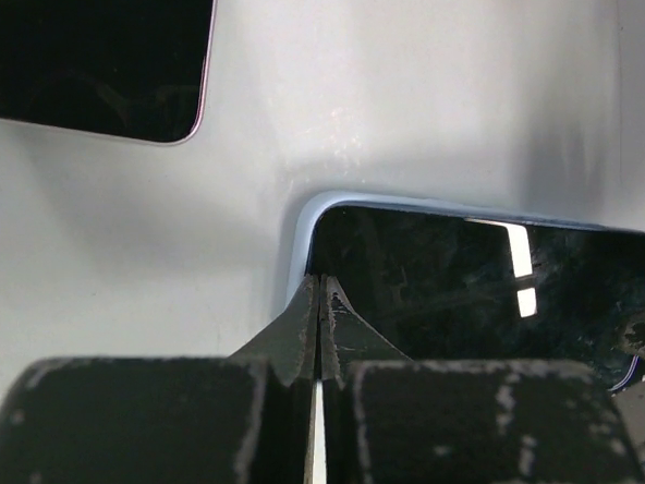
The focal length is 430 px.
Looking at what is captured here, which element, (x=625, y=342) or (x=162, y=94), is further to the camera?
(x=625, y=342)

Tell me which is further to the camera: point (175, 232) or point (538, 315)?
point (538, 315)

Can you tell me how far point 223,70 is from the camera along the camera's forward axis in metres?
0.137

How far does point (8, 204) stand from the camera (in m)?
0.126

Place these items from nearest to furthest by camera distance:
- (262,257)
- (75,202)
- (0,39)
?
(0,39)
(75,202)
(262,257)

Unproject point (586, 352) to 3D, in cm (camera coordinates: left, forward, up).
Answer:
(-11.3, 17.9, -4.7)

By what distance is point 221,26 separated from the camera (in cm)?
13.4

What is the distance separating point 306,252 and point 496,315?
3.23 inches

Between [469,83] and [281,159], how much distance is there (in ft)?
0.269

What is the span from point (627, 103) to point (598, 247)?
0.078m

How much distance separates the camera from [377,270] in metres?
0.157

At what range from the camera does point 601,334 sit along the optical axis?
0.178 meters

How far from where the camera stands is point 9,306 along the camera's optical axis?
0.132 metres

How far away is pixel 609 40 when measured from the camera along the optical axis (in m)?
0.185

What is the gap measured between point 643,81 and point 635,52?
1.4 cm

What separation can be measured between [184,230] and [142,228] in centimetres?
1.3

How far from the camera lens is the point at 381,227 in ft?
0.504

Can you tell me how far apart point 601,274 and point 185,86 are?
17.5cm

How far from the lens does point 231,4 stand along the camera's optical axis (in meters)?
0.134

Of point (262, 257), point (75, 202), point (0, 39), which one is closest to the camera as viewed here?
point (0, 39)

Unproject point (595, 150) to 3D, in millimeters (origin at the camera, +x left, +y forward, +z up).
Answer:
(-128, 197, 43)

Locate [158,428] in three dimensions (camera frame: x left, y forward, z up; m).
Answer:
(0.012, 0.031, -0.014)
